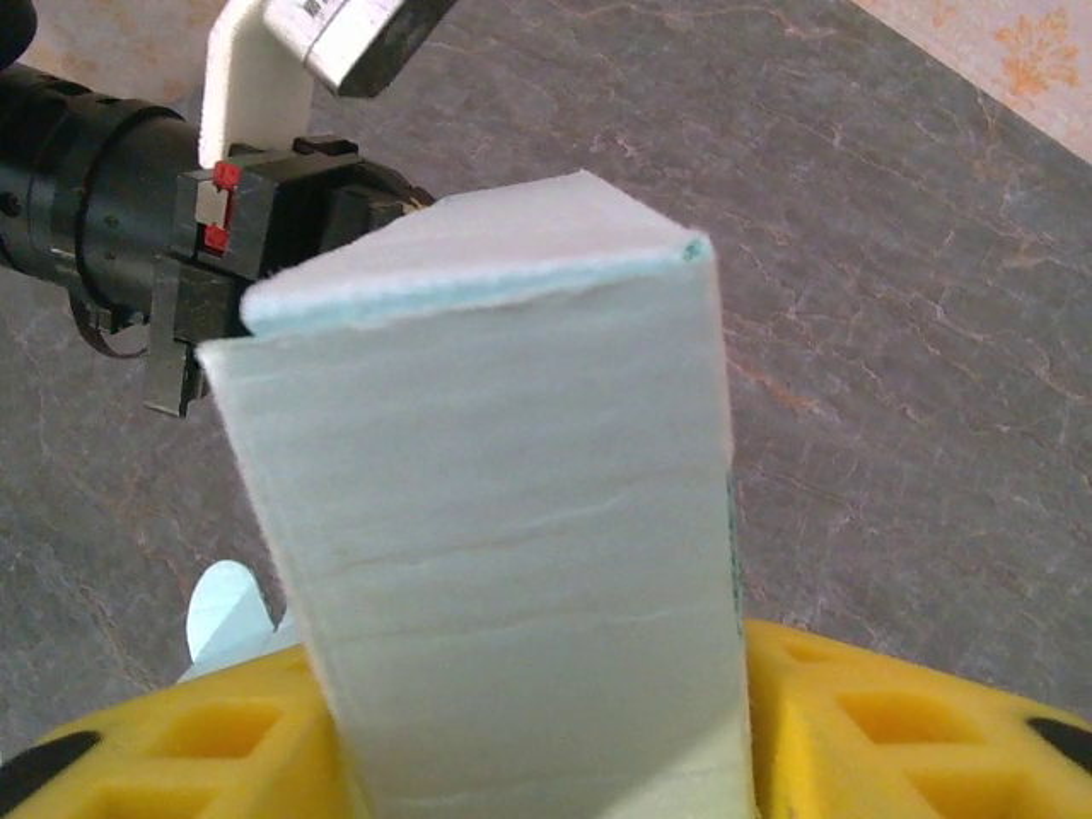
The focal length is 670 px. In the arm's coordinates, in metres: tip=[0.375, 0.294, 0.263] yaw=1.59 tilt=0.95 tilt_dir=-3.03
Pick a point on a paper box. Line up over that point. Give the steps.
Paper box: pixel (514, 497)
Where the gripper would land: (555, 654)
Gap right in the picture ~ 0.001 m
Gap up in the picture ~ 0.008 m
Picture right, in the arm's axes = (cos(yaw), sin(yaw)) = (cos(1.59), sin(1.59)) = (-0.019, 1.000)
Picture up, in the arm's axes = (-sin(yaw), cos(yaw)) = (-1.000, -0.019)
Move = gap right * picture right + gap up * picture up = 0.001 * (-0.019, 1.000) + 0.008 * (-1.000, -0.019) = (-0.008, 0.001) m
Goal = tip + move = (0.375, 0.294) + (-0.008, 0.001) = (0.367, 0.295) m
Distance to move = sqrt((-0.008)**2 + 0.001**2) = 0.008 m
Lined up before the move (within 0.02 m)? 0.008 < 0.02, so yes
